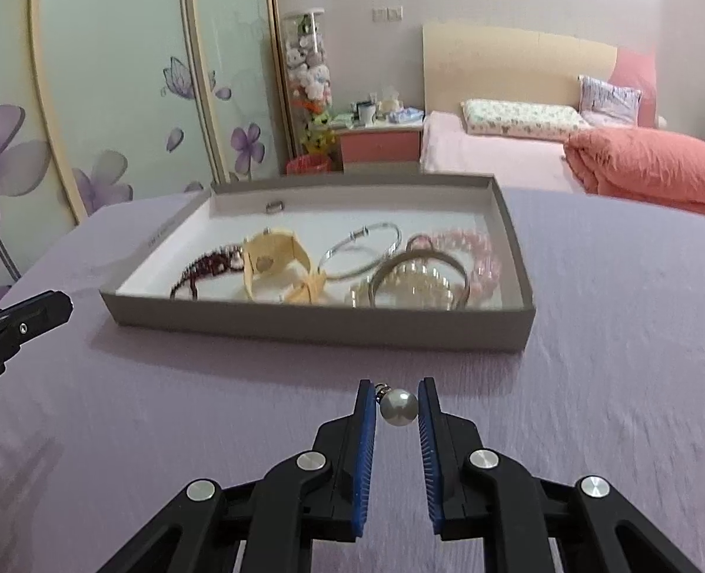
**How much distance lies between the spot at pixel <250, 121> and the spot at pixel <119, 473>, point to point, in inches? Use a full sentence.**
The spot at pixel <250, 121> and the spot at pixel <119, 473> sit about 75.6in from each other.

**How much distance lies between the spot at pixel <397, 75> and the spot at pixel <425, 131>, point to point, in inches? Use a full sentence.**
The spot at pixel <397, 75> and the spot at pixel <425, 131> sit about 20.1in from each other.

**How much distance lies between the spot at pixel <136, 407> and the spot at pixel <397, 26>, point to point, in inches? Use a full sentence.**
The spot at pixel <136, 407> and the spot at pixel <397, 26> sit about 87.4in from each other.

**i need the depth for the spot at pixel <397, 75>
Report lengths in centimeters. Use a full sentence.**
The range from the camera to the spot at pixel <397, 75> is 189.6cm.

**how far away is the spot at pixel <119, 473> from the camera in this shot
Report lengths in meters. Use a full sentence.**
The z-distance from the camera to the spot at pixel <119, 473> is 0.162m.

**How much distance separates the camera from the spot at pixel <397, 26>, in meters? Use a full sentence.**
From the viewpoint of this photo, the spot at pixel <397, 26> is 1.706m away.

